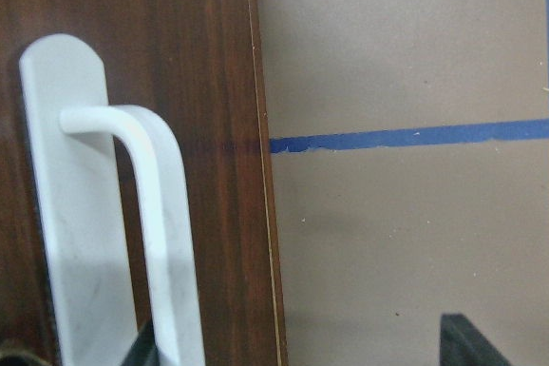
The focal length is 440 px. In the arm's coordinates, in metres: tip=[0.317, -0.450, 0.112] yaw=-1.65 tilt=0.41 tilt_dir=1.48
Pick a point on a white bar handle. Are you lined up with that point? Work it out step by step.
White bar handle: at (169, 250)
Spot straight below the gripper: (366, 245)
Error right in the picture ≈ -0.021 m
Error up in the picture ≈ 0.039 m
Picture right, in the arm's axes = (cos(yaw), sin(yaw)) = (cos(-1.65), sin(-1.65)) = (-0.079, -0.997)
Picture up, in the arm's axes = (-sin(yaw), cos(yaw)) = (0.997, -0.079)
Move = error right × picture right + error up × picture up = -0.021 × (-0.079, -0.997) + 0.039 × (0.997, -0.079) = (0.041, 0.018) m
New position = tip + move = (0.317, -0.450) + (0.041, 0.018) = (0.358, -0.432) m
Length of the move = √(0.041² + 0.018²) = 0.045 m
Lined up (within 0.02 m)? 0.045 ≥ 0.02, so no
